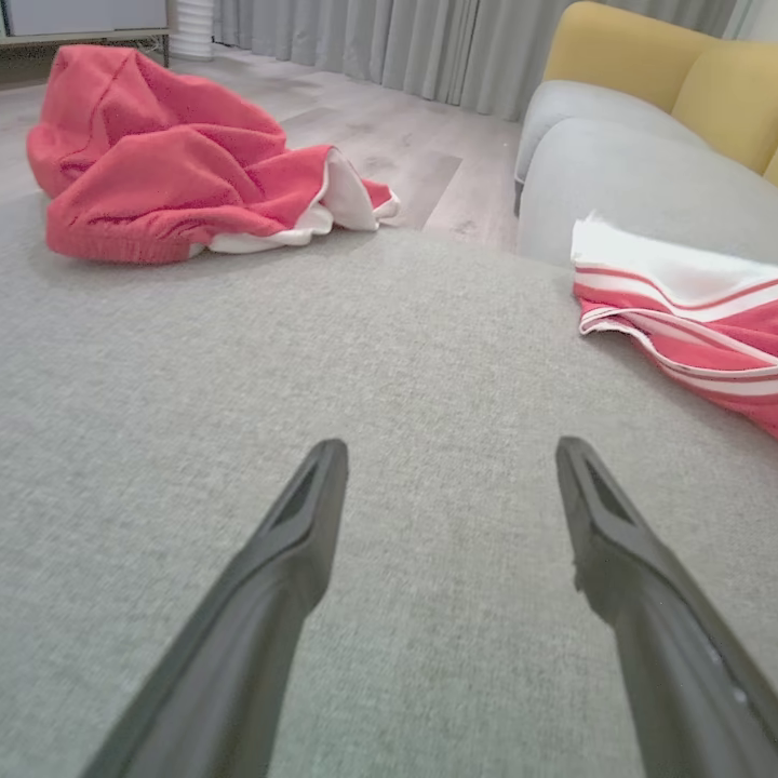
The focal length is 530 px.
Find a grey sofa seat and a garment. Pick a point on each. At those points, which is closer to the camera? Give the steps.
Grey sofa seat: pixel (657, 185), depth ≈ 78.2 cm
Garment: pixel (172, 176), depth ≈ 26.0 cm
Compare the depths: 26.0 < 78.2
Closer to the camera: garment
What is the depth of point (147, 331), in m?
0.226
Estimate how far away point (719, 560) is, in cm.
18.8
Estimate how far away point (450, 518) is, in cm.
18.0
